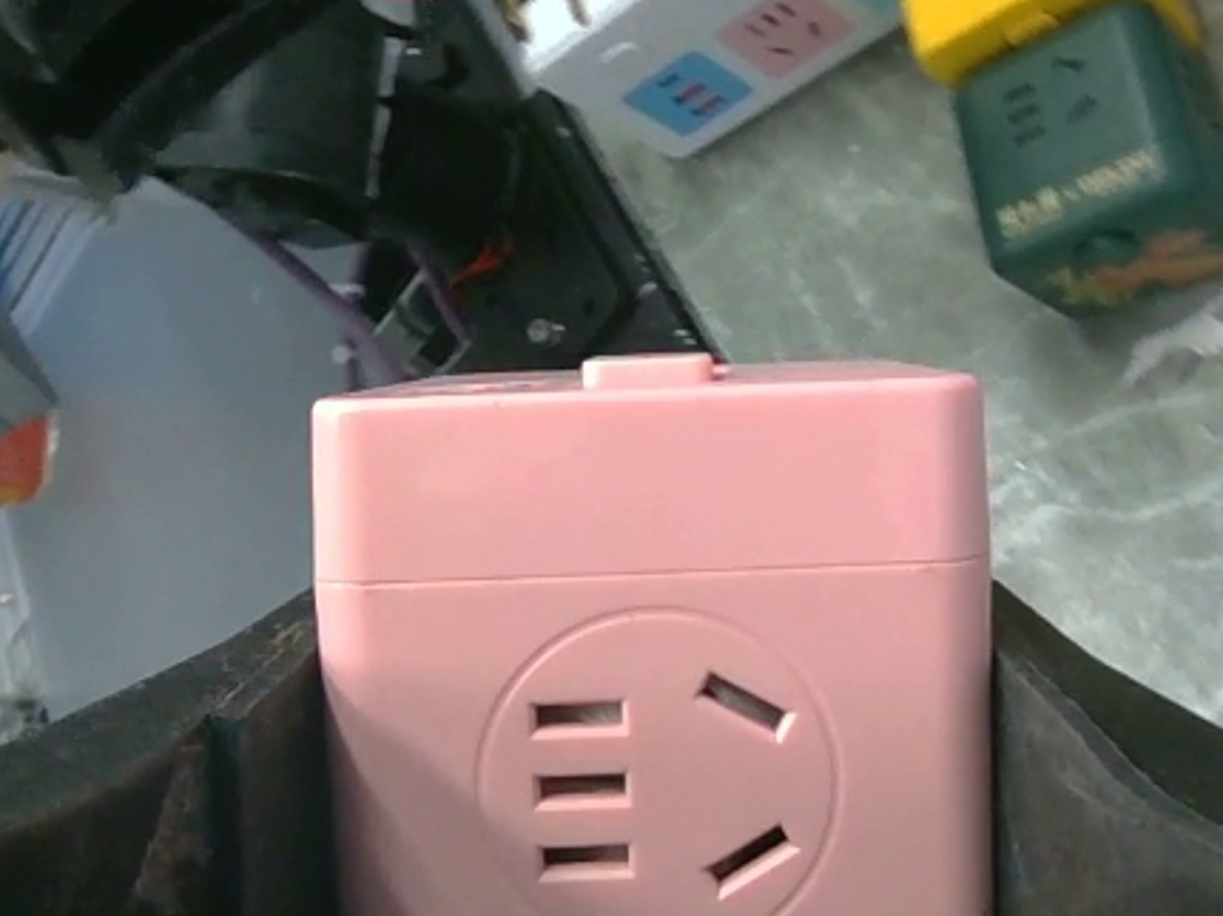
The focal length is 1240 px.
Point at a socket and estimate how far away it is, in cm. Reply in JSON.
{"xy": [655, 681], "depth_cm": 10.1}
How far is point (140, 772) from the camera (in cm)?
7.9
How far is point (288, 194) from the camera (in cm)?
41.7
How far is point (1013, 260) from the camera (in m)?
0.31
